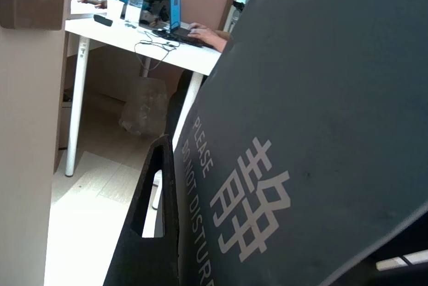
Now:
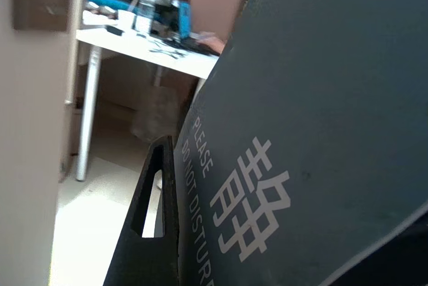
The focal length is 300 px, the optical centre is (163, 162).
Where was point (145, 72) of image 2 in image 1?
[133, 63]
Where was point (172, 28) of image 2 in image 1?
[162, 18]
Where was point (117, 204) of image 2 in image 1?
[107, 199]
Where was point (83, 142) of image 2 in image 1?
[71, 136]
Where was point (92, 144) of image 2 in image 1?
[80, 137]
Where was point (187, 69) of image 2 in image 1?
[179, 61]
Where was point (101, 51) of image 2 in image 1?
[89, 41]
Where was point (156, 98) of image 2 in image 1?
[146, 89]
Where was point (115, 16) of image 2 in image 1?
[103, 5]
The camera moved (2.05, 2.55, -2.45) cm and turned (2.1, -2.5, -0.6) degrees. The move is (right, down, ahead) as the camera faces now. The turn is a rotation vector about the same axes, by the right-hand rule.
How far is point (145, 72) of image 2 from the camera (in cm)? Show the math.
Match in image 1: (133, 63)
Lens distortion: small
With the camera's turn undone = (133, 63) rotated by (-2.1, 2.5, 0.6) degrees = (147, 75)
Shift in y = 75 - 72 = 3 px, too small to triangulate
Estimated depth ≈ 224.3 cm
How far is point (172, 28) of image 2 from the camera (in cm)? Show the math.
Match in image 1: (162, 18)
Lens distortion: small
With the camera's turn undone = (162, 18) rotated by (-2.1, 2.5, 0.6) degrees = (176, 31)
Shift in x = 176 - 172 = 4 px, too small to triangulate
Estimated depth ≈ 158.0 cm
